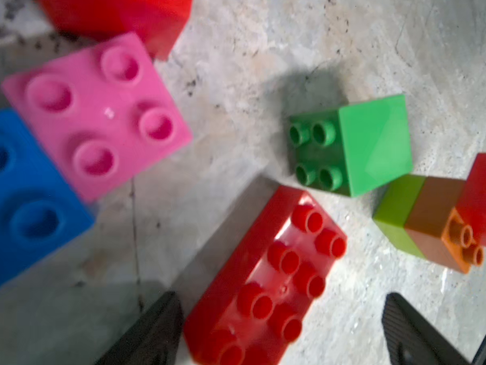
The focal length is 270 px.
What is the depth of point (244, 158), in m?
0.114
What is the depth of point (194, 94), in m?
0.103
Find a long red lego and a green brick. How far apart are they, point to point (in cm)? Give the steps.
Long red lego: pixel (245, 320), depth ~ 9.3 cm
Green brick: pixel (352, 141), depth ~ 10.2 cm
Difference across the image ~ 7.0 cm
Depth difference = 10.2 - 9.3 = 0.9 cm
Distance = sqrt(difference across the image**2 + depth difference**2) = sqrt(7.0**2 + 0.9**2) = 7.1 cm
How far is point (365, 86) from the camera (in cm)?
15.2
